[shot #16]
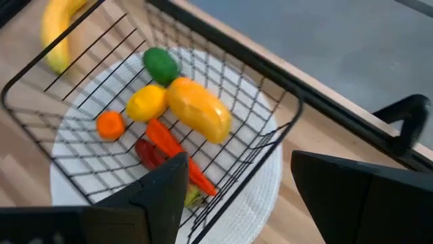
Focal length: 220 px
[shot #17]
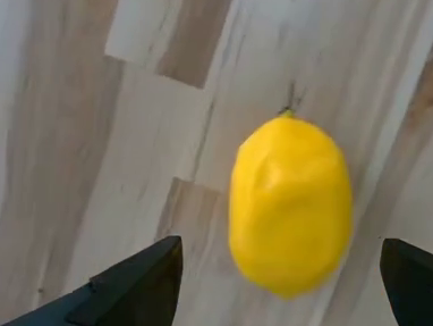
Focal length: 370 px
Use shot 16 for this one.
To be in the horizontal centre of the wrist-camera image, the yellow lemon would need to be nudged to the right.
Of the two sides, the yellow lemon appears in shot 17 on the right.
